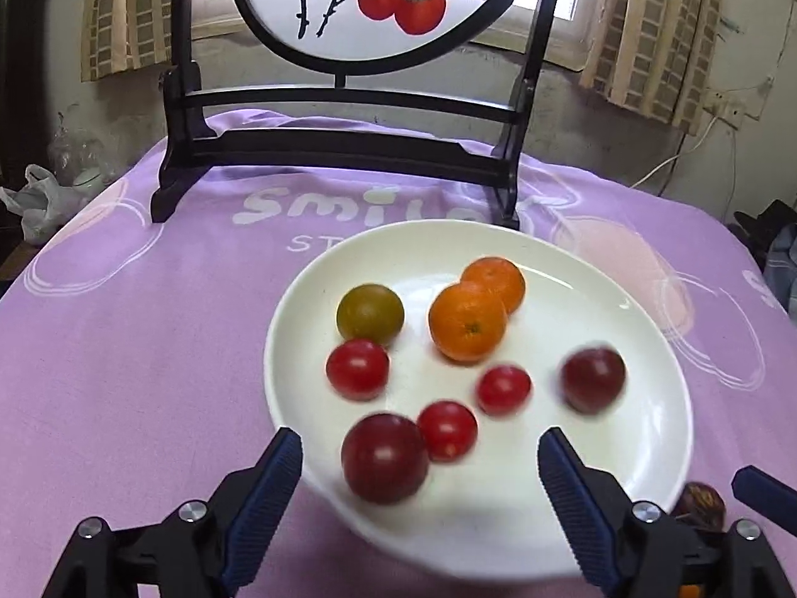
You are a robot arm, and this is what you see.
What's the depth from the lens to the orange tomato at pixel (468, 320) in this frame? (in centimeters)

21.1cm

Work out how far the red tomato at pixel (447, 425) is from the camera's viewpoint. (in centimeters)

17.4cm

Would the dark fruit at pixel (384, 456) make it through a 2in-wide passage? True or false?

true

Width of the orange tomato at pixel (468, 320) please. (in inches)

1.7in

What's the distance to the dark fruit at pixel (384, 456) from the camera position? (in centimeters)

14.7cm

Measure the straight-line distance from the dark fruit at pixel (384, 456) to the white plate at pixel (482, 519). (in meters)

0.063m

